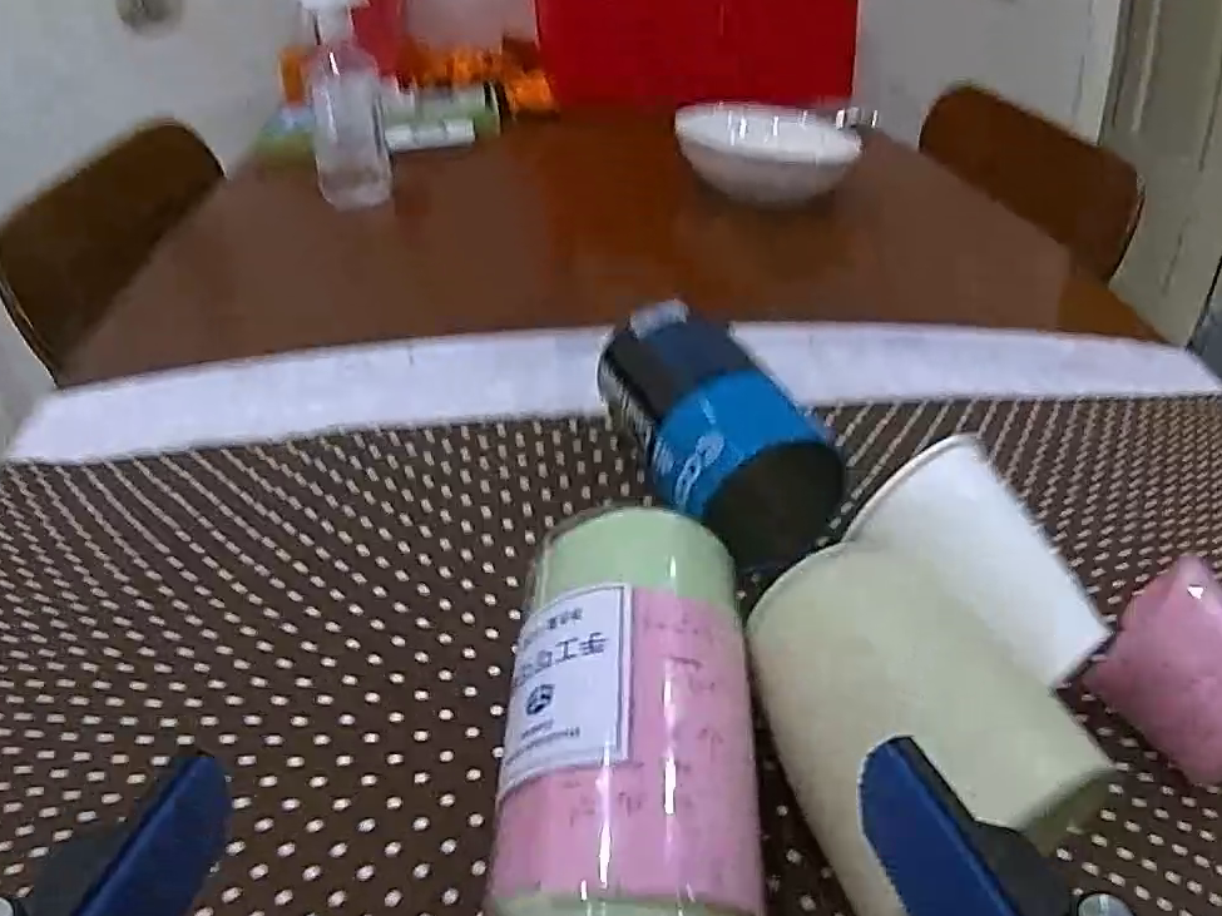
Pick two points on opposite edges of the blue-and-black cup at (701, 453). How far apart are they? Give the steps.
Physical span ≈ 6.3 cm
Edge pixels: (655, 495), (778, 384)
Apparent span = √((778 − 655)² + (495 − 384)²) = 166 px
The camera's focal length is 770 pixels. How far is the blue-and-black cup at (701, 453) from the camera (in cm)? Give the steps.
Depth = focal length × physical span / apparent span = 770 × 6.3 / 166 = 29.2 cm
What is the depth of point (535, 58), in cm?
88.9
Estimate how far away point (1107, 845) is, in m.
0.194
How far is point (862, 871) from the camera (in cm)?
16.3
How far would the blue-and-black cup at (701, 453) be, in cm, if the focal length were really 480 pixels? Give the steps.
Depth = focal length × physical span / apparent span = 480 × 6.3 / 166 = 18.2 cm
